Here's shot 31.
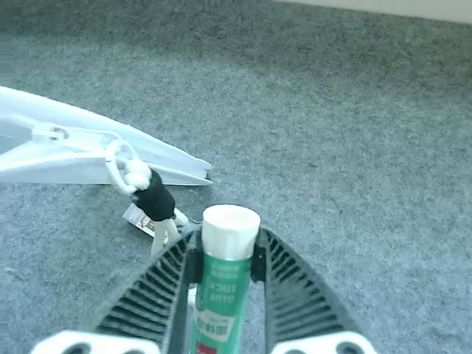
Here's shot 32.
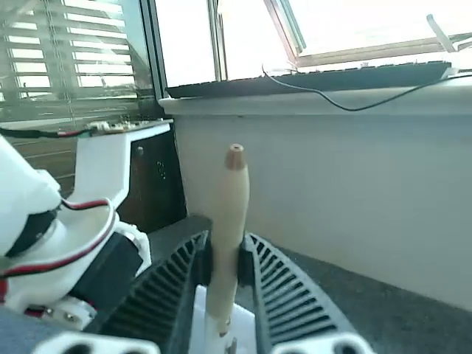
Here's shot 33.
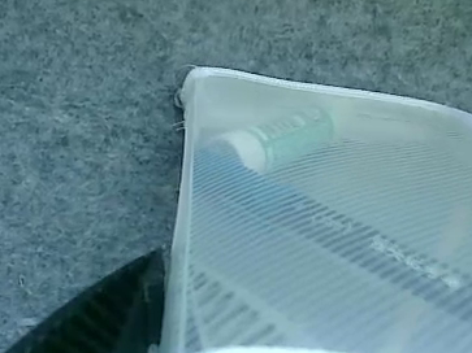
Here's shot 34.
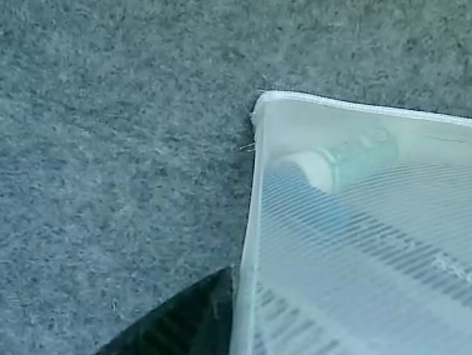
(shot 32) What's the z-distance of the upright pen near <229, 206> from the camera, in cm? Approx. 10.6 centimeters.
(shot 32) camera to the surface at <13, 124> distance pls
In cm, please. Approx. 59.4 centimeters.
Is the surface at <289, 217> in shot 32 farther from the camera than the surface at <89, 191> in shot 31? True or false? True.
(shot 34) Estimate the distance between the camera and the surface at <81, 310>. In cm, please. Approx. 26.1 centimeters.
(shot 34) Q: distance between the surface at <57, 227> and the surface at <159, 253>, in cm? Approx. 4.8 centimeters.
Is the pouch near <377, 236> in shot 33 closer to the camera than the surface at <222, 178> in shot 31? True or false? True.
